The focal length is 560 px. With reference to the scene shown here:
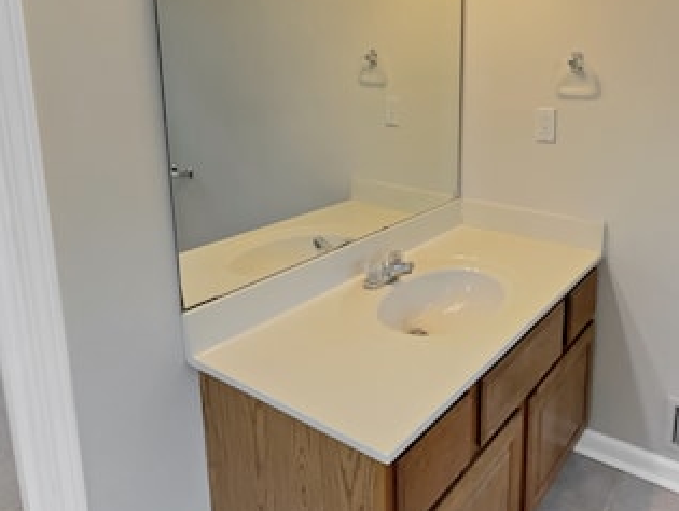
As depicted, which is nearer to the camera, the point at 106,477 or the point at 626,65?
the point at 106,477

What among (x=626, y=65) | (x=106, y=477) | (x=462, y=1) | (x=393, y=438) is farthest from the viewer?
(x=462, y=1)

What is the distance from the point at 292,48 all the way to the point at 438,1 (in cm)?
62

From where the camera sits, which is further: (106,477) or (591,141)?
(591,141)

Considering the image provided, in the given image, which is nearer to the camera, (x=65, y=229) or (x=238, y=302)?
(x=65, y=229)

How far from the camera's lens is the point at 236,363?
51.1 inches

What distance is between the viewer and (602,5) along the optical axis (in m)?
1.51

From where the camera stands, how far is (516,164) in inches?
74.0

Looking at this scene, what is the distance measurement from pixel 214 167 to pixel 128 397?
495 millimetres

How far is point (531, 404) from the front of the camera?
4.92 feet

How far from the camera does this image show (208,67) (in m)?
1.25

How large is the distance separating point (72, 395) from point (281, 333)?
423mm

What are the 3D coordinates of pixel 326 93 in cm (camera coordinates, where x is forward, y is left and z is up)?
(162, 3, 48)

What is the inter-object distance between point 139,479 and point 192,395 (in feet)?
0.59

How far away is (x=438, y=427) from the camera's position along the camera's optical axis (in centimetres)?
114

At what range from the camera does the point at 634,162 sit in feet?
5.25

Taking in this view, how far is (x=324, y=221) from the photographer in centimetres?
167

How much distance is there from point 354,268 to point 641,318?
3.13 feet

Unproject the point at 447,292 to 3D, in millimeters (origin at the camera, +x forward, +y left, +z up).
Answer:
(1757, -348, -104)

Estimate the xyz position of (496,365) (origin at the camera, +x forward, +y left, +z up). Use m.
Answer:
(1.28, -0.37, -0.24)

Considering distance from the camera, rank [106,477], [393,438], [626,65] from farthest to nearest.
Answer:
[626,65] → [106,477] → [393,438]

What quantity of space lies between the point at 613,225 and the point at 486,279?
18.5 inches

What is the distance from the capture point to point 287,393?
118 cm
